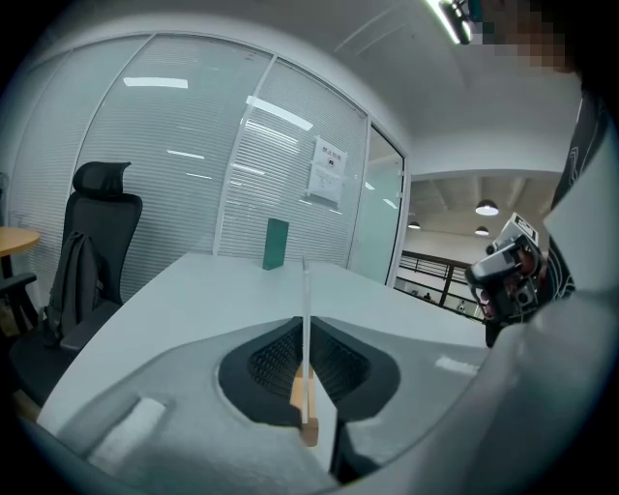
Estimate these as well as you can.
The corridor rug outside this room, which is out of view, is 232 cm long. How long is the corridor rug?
It is 232 cm long.

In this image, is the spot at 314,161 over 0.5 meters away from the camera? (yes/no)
yes

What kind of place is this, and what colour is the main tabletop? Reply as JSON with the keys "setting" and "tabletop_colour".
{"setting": "office", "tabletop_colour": "white"}

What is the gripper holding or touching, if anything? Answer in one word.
Panel

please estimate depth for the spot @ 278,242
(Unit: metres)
0.756 meters

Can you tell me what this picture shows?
A wide-angle view from a gripper with black jaws around a thin upright panel over a white table, with an office chair and glass partitions behind.

